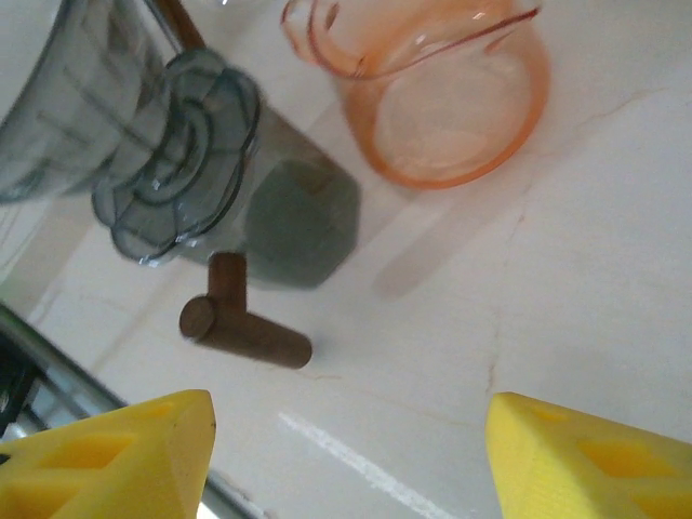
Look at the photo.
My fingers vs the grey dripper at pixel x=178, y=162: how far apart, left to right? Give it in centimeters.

6.8 centimeters to the left.

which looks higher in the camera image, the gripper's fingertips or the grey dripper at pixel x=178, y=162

The grey dripper at pixel x=178, y=162.

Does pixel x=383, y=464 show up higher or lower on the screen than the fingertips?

Lower.

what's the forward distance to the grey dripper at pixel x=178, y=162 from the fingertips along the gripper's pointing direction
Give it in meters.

Approximately 0.099 meters.

